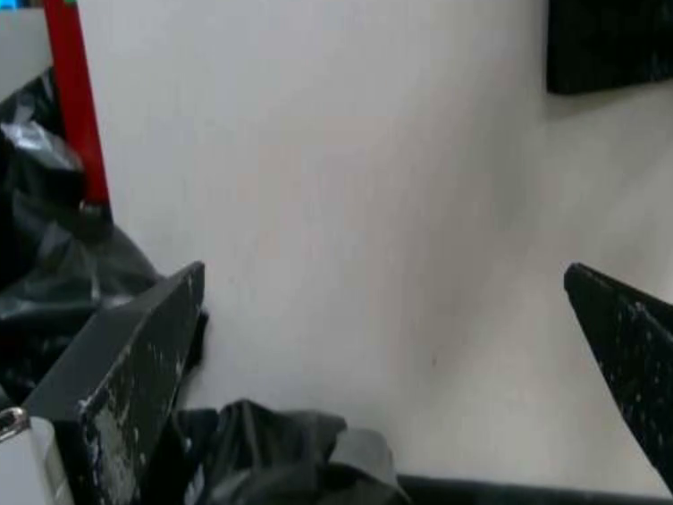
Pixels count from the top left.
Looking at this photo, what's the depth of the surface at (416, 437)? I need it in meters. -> 0.505 meters
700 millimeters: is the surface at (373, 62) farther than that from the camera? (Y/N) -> N
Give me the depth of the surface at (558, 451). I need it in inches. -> 18.8 inches
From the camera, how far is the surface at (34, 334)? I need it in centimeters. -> 35.1 centimeters
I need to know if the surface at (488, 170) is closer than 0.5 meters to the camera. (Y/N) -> Y
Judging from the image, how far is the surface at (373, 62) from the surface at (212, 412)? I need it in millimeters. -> 362 millimeters
